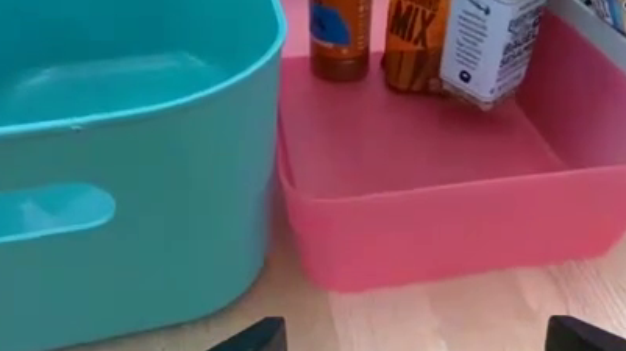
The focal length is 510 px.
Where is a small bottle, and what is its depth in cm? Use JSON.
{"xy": [344, 67], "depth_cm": 36.4}
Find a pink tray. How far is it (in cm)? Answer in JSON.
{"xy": [442, 191], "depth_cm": 19.4}
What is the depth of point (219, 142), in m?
0.15
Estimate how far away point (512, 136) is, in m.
0.33
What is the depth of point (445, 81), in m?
0.33
